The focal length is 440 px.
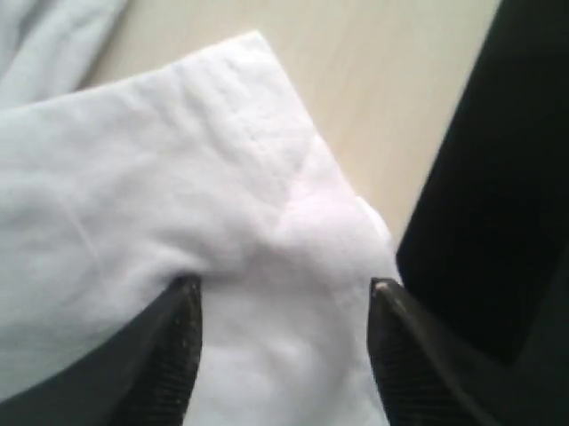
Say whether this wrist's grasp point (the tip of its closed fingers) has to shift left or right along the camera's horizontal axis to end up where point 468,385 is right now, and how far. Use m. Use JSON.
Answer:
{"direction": "right", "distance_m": 0.027}

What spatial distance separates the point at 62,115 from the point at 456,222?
0.411 feet

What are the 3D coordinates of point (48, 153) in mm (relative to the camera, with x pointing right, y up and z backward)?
(-58, 10, -109)

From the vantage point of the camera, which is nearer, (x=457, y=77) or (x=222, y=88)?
(x=222, y=88)

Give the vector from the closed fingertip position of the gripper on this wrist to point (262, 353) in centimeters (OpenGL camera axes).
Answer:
(-0.7, -1.4, -0.7)

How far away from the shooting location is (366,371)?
0.428 ft

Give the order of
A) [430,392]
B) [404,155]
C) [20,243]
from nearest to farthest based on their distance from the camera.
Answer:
[430,392], [20,243], [404,155]

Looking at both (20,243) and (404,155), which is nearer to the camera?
(20,243)

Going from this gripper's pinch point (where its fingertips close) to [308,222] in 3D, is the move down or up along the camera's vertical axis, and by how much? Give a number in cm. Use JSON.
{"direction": "up", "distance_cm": 2.4}

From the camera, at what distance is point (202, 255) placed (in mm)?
117

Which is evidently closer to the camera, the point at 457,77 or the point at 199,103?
the point at 199,103

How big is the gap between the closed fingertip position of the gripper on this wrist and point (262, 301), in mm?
10

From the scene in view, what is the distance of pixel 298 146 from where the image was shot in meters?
0.126

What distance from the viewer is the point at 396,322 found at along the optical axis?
0.313 ft

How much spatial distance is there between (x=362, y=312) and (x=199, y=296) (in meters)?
0.049

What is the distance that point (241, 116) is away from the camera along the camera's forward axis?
119 mm

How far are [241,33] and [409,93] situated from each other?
56 millimetres

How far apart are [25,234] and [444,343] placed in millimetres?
98

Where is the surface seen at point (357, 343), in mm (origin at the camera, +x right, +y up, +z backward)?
(22, -44, -130)

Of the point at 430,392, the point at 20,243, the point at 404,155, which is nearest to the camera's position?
the point at 430,392

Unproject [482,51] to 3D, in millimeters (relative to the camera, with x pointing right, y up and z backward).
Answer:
(65, 46, -143)

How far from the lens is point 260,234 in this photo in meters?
0.120

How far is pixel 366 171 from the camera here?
139 mm

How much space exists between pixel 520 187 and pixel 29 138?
0.154 m

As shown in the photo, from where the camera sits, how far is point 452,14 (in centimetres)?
13.8

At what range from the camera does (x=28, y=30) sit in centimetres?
10.5
